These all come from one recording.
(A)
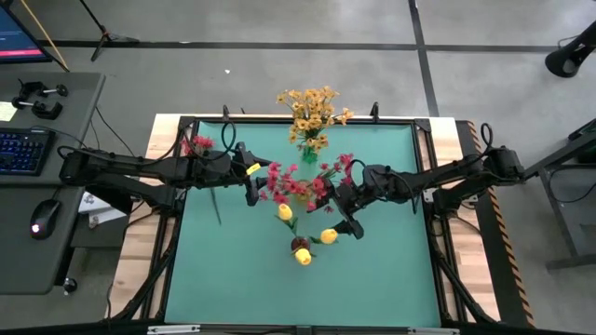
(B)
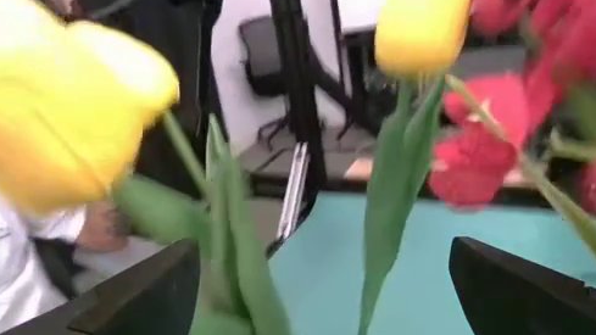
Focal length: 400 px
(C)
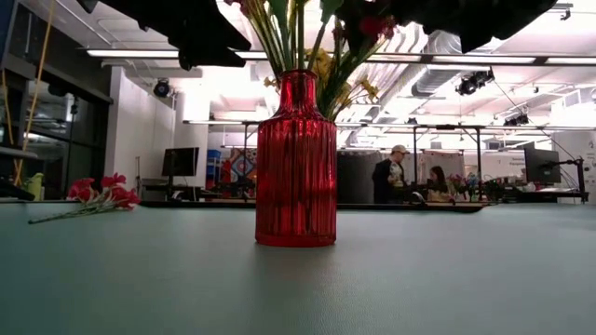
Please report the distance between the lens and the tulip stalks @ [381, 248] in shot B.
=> 16.4cm
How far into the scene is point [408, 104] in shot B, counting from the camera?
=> 14.8cm
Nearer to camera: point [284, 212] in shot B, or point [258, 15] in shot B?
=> Point [284, 212] in shot B
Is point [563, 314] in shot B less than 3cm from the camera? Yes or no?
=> No
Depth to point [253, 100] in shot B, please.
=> 356.8cm
